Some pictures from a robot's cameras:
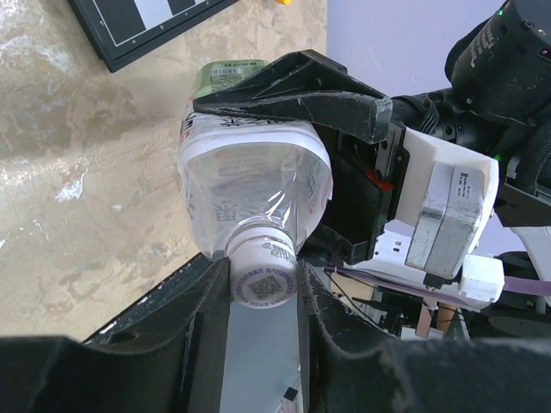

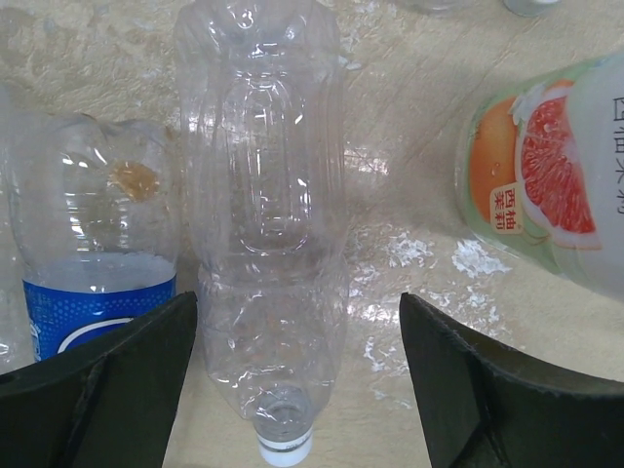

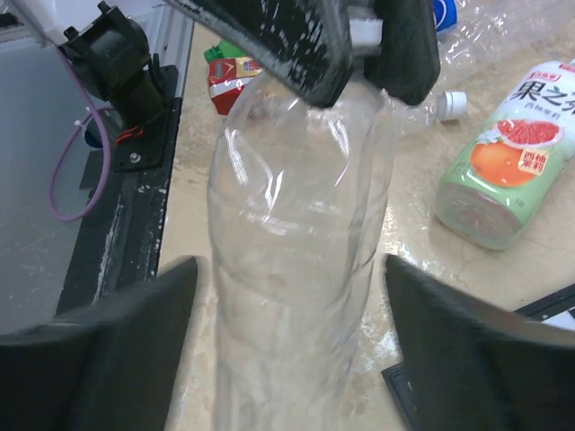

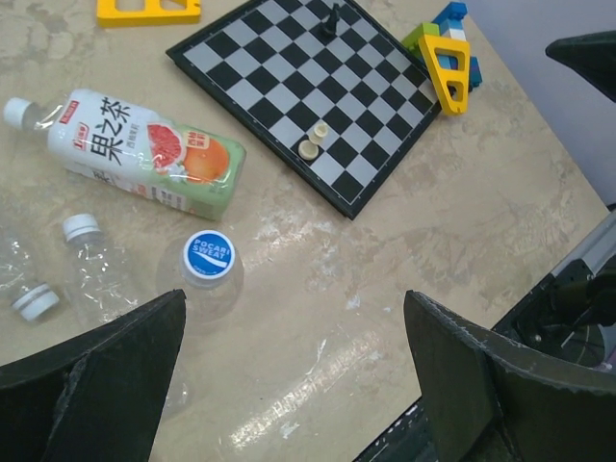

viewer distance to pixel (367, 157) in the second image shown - 19.3 centimeters
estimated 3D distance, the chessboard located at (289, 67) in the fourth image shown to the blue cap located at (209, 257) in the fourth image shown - 39.3 centimeters
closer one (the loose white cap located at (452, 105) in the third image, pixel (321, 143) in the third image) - pixel (321, 143) in the third image
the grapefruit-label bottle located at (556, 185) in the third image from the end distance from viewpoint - 11.4 centimeters
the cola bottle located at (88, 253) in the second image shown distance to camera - 14.8 centimeters
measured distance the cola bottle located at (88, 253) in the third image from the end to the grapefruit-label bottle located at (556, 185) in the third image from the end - 16.7 centimeters
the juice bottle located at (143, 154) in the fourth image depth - 35.4 centimeters
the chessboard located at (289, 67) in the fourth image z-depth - 52.0 centimeters
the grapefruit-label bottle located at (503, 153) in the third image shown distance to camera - 29.2 centimeters
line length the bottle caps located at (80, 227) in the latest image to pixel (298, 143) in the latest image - 26.6 centimeters
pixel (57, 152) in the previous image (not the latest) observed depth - 51.3 centimeters
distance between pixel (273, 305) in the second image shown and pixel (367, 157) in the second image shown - 8.8 centimeters
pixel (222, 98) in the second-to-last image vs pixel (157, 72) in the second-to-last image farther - pixel (157, 72) in the second-to-last image
